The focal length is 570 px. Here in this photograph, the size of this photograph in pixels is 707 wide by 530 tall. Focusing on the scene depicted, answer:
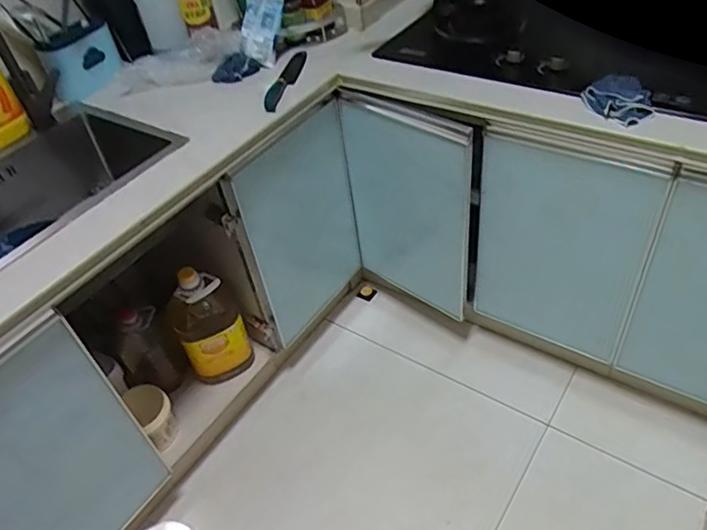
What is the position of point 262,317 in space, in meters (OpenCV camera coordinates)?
(-0.235, 0.137, 1.478)

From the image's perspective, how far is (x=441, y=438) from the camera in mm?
1488

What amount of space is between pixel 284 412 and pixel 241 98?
874 millimetres

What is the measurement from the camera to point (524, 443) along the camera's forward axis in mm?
1446

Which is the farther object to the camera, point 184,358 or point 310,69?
point 184,358

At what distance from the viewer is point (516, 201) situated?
4.529 ft

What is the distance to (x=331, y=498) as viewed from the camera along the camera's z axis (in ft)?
4.818

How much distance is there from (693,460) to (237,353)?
46.65 inches

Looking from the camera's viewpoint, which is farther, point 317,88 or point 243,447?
point 243,447

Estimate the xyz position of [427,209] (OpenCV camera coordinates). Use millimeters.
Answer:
(221, -165, 1697)

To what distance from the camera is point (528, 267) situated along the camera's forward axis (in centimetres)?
146.0

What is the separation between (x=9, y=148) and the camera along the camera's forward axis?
45.22 inches

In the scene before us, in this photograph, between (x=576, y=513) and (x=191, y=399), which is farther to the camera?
(x=191, y=399)

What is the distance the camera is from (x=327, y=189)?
4.942 feet

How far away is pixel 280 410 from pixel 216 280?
50.4 cm

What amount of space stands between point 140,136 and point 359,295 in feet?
2.812

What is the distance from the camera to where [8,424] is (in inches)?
37.82

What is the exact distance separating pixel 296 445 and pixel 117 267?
77.4 cm

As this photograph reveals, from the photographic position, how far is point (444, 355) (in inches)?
65.85

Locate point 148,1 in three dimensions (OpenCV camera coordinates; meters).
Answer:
(-0.465, -0.599, 1.295)

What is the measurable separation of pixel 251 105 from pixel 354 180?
361 millimetres
